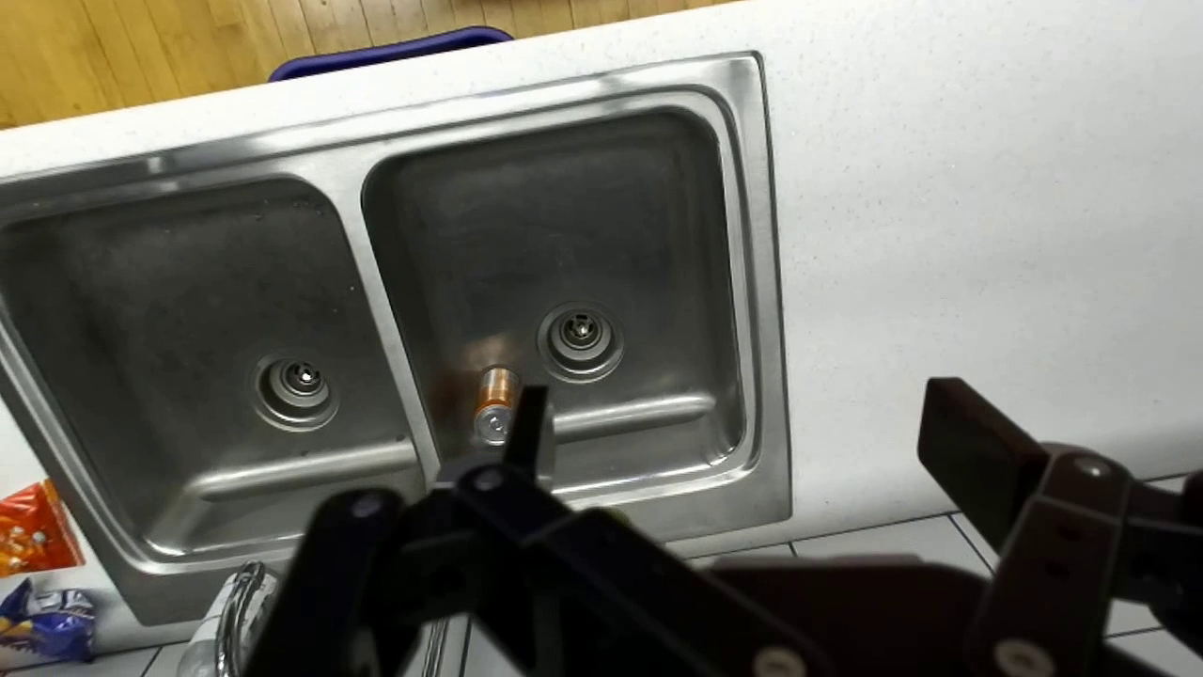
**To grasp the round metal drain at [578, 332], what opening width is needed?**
10.1 cm

